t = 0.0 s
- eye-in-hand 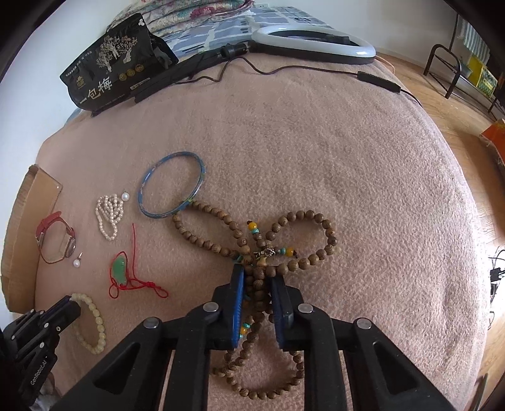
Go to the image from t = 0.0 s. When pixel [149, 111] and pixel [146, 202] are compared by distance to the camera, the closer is pixel [146, 202].
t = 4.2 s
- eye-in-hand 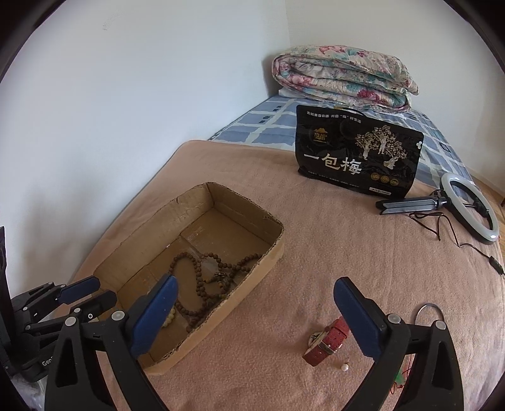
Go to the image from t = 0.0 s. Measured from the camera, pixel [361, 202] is 13 cm away.
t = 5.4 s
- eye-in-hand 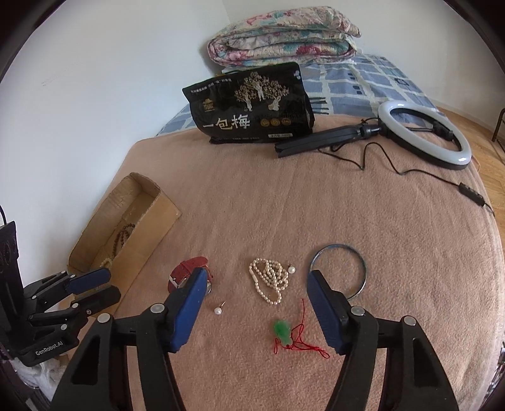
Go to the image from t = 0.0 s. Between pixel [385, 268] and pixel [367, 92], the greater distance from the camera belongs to pixel [367, 92].
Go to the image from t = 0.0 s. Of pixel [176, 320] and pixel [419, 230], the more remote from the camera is pixel [419, 230].
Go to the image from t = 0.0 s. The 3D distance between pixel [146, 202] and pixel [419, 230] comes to 24 cm.
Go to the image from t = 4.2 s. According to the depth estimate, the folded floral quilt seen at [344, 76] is 66 cm from the camera.
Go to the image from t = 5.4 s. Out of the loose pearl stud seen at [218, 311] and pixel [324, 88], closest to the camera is the loose pearl stud seen at [218, 311].
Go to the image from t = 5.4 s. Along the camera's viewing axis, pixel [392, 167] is 25 cm out.
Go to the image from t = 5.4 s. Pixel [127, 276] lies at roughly 26 cm from the camera.
